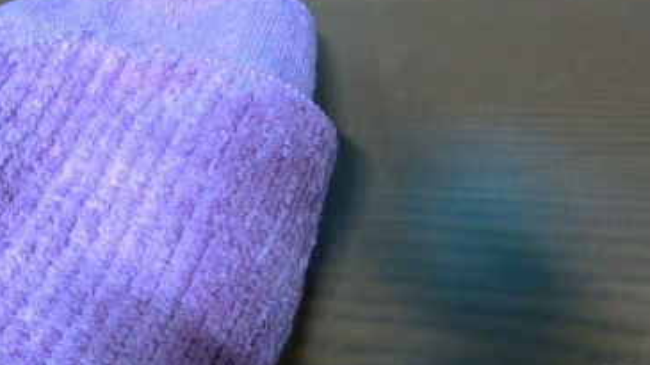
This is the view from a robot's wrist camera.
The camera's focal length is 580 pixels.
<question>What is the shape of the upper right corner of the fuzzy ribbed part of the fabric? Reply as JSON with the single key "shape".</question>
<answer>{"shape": "rounded"}</answer>
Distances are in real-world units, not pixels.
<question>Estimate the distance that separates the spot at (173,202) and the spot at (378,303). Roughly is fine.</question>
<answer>8 cm</answer>
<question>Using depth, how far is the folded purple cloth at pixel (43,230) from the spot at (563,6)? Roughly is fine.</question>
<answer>23 cm</answer>
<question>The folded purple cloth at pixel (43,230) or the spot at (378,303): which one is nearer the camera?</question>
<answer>The folded purple cloth at pixel (43,230)</answer>
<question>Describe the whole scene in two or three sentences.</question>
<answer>A fuzzy, ribbed purple fabric item fills the left side of the view, with a smoother lavender part showing at the top. It lies on a brownish-grey surface with faint horizontal grain. A blurry bluish-teal patch shows on the surface to the right.</answer>
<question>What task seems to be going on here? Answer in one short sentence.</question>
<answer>The camera seems to be close to a soft fabric item, perhaps to handle it, but no clear action is visible.</answer>
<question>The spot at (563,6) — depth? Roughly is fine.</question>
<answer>27 cm</answer>
